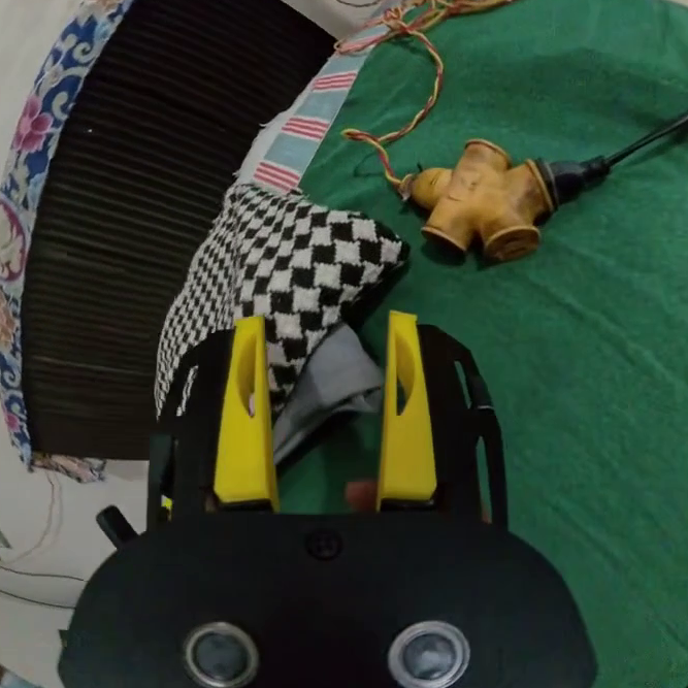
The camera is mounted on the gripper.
(1) Tell me how far into the scene the point at x=554, y=246 sits, measured from the camera.
[A] 5.3 cm
[B] 7.6 cm
[C] 11.0 cm
[D] 15.8 cm
Solution: [D]
(2) Tell me how far into the scene the point at x=568, y=304 sits, measured from the camera.
[A] 8.9 cm
[B] 3.2 cm
[C] 14.7 cm
[D] 5.4 cm
Solution: [C]
(3) Tell me how far into the scene the point at x=536, y=313 sits, measured from the camera.
[A] 16.0 cm
[B] 8.6 cm
Solution: [A]
(4) Tell me how far into the scene the point at x=412, y=76 sits, measured from the camera.
[A] 39.0 cm
[B] 24.7 cm
Solution: [B]
(5) Tell me how far into the scene the point at x=221, y=129 sits, measured from the camera.
[A] 83.2 cm
[B] 26.5 cm
[C] 14.9 cm
[D] 46.9 cm
Solution: [D]
(6) Tell me how far into the scene the point at x=385, y=150 sits, measured from the camera.
[A] 27.7 cm
[B] 3.2 cm
[C] 6.6 cm
[D] 13.5 cm
Solution: [A]
(7) At what distance from the camera does the point at x=285, y=122 appear?
[A] 44.2 cm
[B] 23.8 cm
Solution: [A]
(8) Can you measure the point at x=568, y=304 to the point at x=536, y=313?
Solution: 2.2 cm
